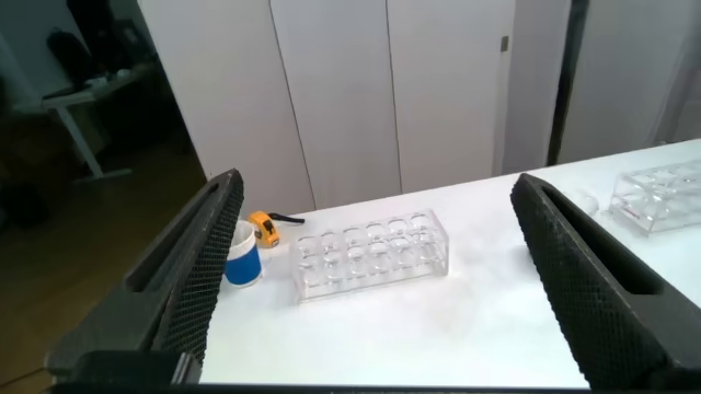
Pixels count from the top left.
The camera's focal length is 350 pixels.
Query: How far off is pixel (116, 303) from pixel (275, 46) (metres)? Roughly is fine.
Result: ~1.3 m
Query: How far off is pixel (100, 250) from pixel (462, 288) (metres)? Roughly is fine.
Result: ~2.3 m
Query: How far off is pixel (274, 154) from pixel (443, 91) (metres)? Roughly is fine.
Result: ~0.7 m
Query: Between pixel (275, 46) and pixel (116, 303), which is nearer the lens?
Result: Pixel (116, 303)
